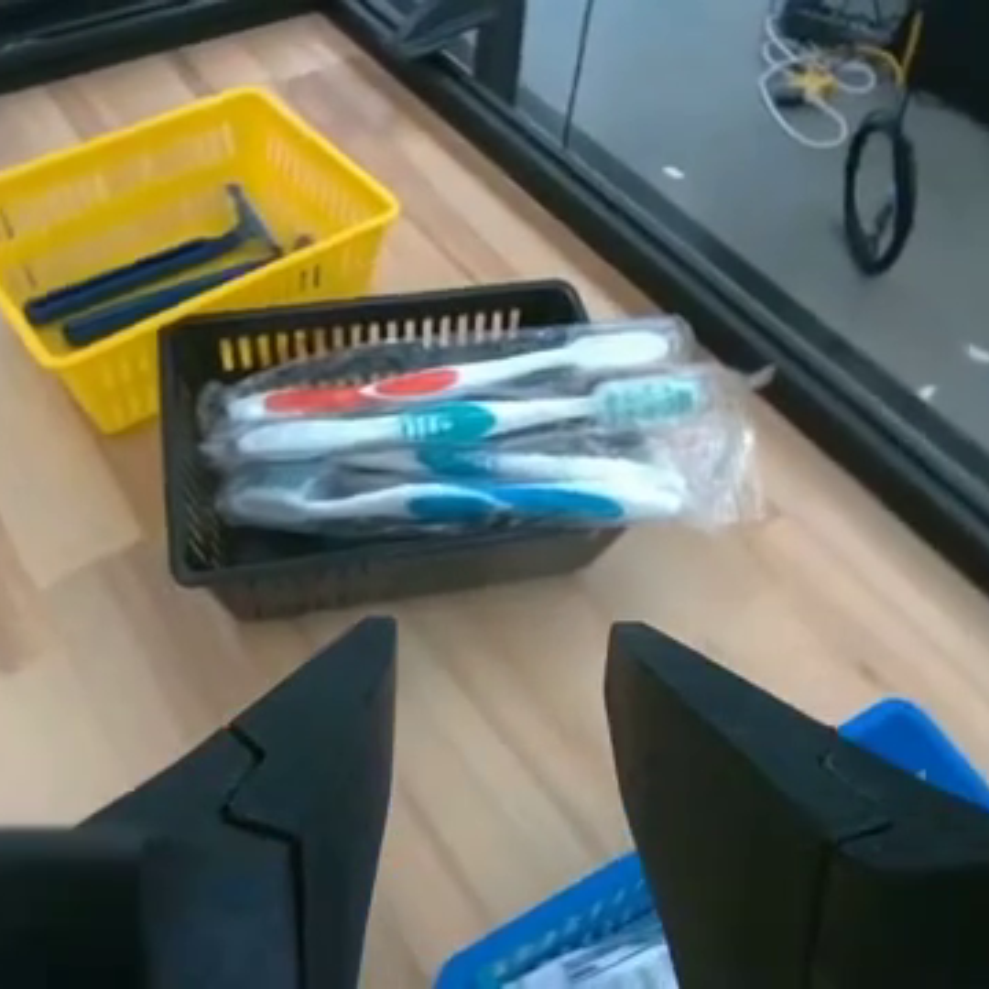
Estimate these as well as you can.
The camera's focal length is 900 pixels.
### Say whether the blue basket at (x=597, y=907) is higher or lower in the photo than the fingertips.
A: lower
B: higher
A

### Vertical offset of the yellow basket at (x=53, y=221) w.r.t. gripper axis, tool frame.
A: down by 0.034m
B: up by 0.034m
B

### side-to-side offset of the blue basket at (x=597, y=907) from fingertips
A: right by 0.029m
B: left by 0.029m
A

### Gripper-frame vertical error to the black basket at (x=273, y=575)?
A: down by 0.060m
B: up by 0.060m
A

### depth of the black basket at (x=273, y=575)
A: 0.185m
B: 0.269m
B

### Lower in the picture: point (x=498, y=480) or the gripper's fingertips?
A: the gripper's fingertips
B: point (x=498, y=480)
A

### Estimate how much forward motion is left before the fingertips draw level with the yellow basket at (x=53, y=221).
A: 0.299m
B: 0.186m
A

